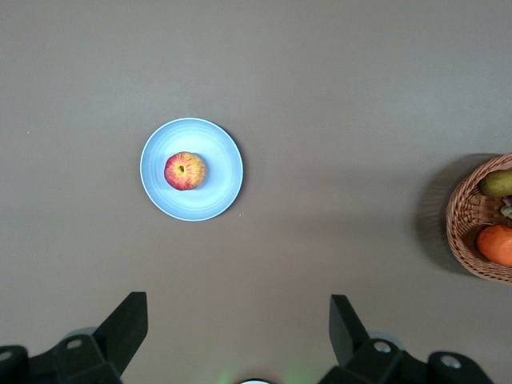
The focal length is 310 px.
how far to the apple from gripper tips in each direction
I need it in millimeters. Left: 120 mm, up: 73 mm, forward: 399 mm.
